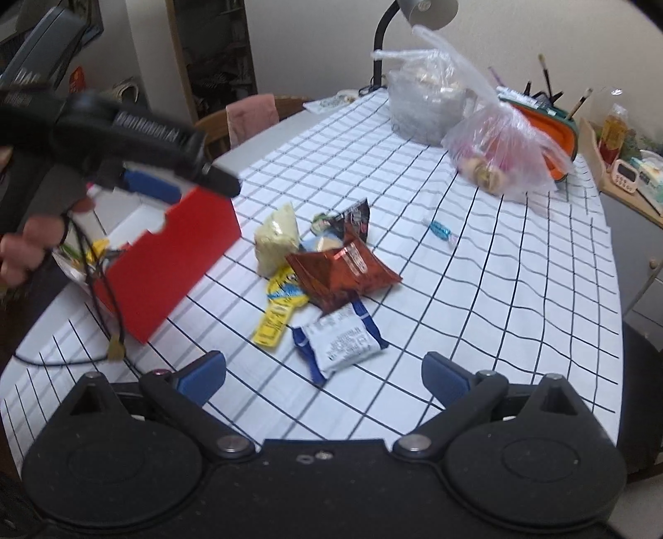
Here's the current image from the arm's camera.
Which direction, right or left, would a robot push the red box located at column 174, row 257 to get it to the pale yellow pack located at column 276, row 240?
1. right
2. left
1
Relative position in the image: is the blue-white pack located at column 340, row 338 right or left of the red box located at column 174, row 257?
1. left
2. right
2
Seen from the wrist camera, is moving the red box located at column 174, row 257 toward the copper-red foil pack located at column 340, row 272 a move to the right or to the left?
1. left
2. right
2
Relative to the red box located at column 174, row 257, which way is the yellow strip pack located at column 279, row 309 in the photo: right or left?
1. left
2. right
2
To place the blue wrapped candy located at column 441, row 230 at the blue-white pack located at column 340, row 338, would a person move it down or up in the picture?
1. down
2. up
1
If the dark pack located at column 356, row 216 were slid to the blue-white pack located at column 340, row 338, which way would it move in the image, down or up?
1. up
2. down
2
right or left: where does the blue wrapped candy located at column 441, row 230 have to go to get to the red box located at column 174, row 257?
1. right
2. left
2
